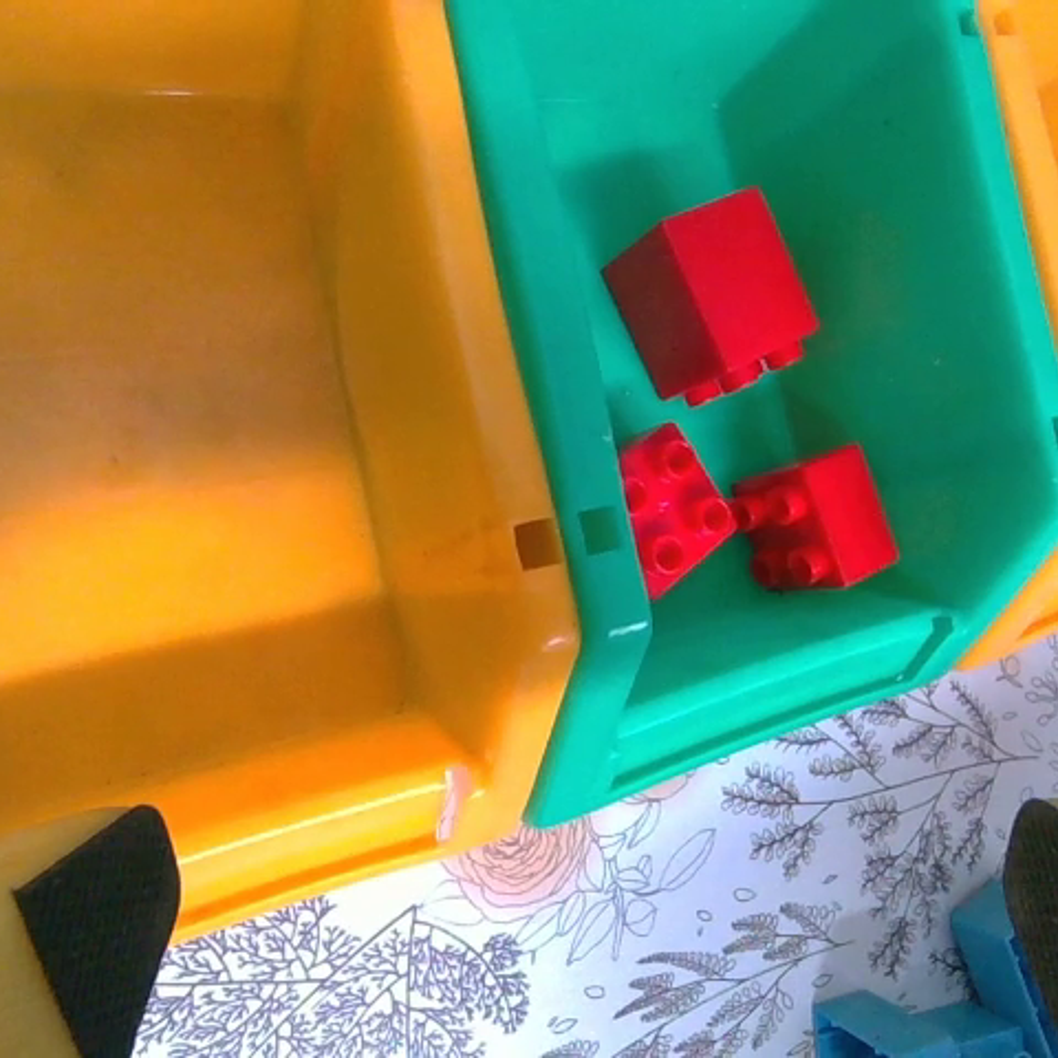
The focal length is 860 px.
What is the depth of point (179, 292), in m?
0.183
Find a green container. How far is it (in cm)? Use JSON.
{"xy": [620, 115], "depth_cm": 23.1}
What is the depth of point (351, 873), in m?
0.156
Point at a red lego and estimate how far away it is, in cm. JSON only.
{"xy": [708, 292], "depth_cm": 20.1}
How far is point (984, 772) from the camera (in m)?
0.269
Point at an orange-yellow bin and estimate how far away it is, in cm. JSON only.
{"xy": [208, 552], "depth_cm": 18.2}
